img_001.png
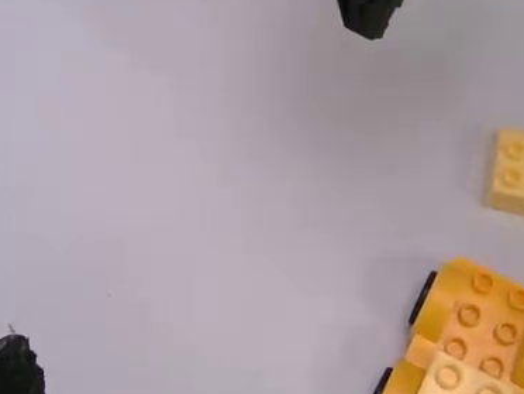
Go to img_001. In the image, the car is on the right.
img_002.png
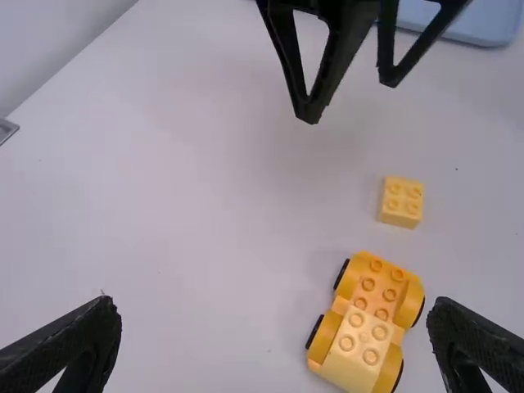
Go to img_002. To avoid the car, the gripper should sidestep left.
